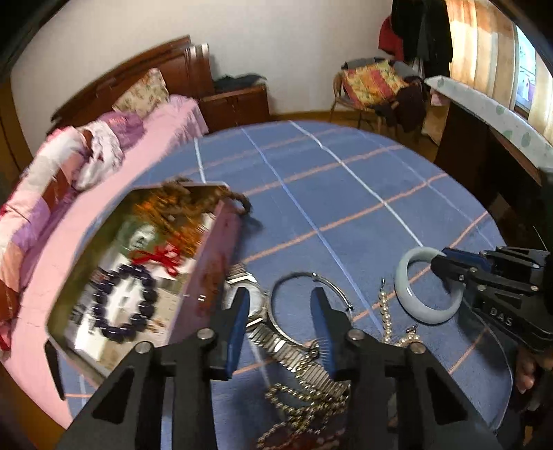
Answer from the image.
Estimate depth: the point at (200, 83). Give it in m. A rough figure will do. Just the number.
1.29

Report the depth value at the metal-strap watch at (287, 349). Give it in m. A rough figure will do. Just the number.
0.14

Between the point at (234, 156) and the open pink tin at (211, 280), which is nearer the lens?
open pink tin at (211, 280)

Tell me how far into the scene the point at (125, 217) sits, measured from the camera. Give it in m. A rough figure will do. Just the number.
0.21

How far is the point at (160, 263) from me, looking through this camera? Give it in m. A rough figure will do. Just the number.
0.19

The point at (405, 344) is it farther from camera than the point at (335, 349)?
yes

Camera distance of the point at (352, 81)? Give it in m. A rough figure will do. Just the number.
1.08

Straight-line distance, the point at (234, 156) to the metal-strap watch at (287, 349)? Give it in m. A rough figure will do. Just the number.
0.27

